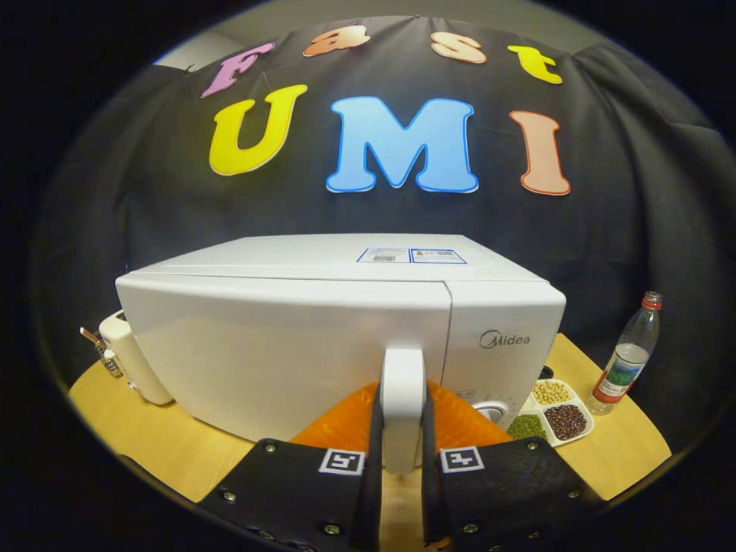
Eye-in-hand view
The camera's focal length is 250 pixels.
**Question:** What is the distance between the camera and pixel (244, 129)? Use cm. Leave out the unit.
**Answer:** 51.7

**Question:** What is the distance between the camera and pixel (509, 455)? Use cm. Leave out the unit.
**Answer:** 5.1

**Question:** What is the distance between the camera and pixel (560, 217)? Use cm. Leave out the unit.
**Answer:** 46.4

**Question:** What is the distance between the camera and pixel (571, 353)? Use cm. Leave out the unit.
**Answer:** 34.3

